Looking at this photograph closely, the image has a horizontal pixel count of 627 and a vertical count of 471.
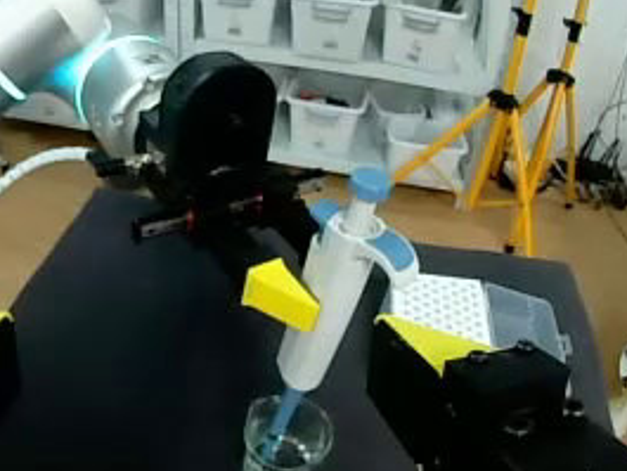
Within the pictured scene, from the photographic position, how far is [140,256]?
576mm

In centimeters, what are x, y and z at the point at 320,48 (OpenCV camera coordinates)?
(3.8, -62.1, 160.4)

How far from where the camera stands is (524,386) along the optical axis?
0.080m

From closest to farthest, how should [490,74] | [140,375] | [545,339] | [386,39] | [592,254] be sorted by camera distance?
[140,375], [545,339], [386,39], [490,74], [592,254]

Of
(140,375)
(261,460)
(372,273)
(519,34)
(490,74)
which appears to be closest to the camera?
(261,460)

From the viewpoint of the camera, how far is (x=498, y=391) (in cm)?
8.0

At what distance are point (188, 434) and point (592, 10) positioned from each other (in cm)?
229.7

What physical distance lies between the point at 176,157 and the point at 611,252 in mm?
2174

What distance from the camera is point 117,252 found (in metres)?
0.574

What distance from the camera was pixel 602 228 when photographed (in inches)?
80.51

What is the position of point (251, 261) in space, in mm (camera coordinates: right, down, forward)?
(-32, 14, 263)

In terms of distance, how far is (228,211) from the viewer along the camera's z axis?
290 mm

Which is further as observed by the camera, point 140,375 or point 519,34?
point 519,34

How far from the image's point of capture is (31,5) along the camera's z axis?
0.279 meters

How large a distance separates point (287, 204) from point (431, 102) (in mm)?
1865

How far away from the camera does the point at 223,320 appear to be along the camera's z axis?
53.0 centimetres

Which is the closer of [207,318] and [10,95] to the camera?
[10,95]

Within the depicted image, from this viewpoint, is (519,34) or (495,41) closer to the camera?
(519,34)

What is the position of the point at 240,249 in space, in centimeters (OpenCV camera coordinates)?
(-4.0, 0.8, 27.1)

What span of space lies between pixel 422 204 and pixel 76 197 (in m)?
1.356

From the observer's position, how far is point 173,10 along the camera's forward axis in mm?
1574

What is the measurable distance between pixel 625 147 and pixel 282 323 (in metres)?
2.475

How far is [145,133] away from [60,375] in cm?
27.9
